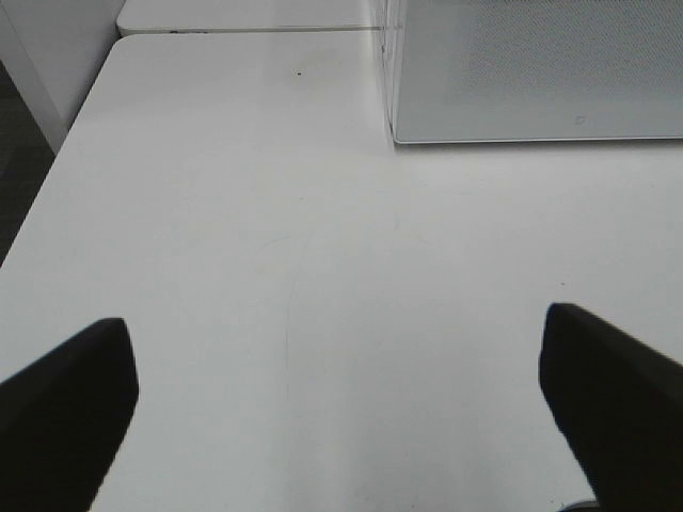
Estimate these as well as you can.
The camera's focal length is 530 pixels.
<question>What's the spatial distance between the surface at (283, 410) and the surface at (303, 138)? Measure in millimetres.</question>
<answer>301</answer>
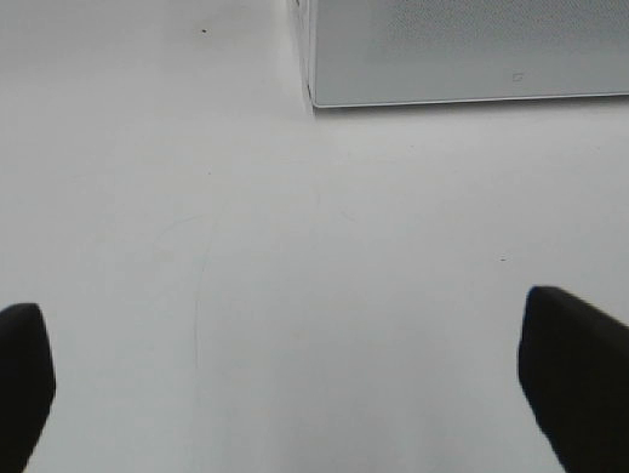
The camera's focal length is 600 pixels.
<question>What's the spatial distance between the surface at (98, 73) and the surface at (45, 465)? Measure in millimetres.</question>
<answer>380</answer>
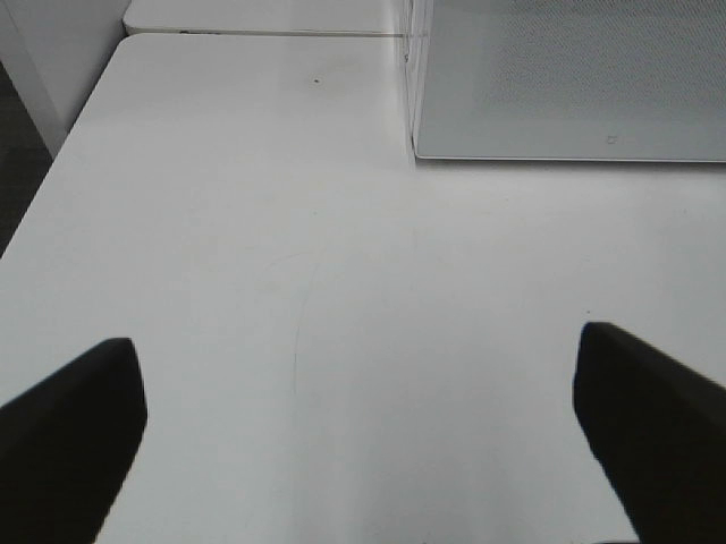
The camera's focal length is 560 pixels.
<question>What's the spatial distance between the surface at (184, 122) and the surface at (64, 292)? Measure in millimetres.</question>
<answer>223</answer>
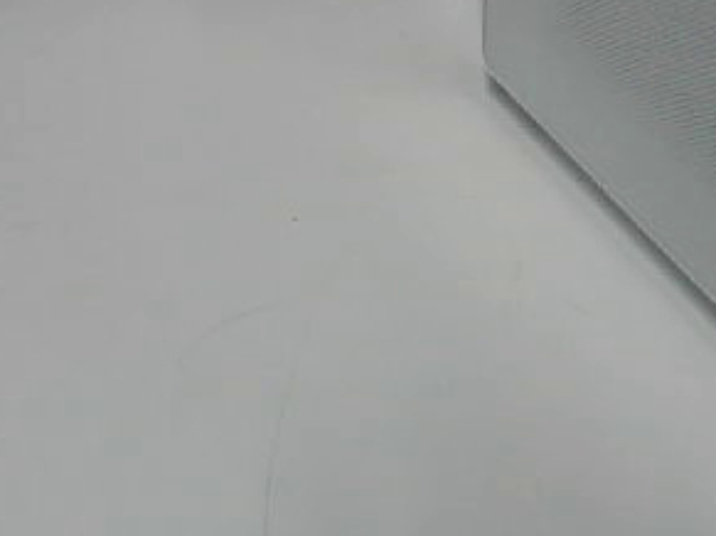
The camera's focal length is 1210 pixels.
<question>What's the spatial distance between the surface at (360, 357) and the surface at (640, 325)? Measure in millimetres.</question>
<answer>106</answer>
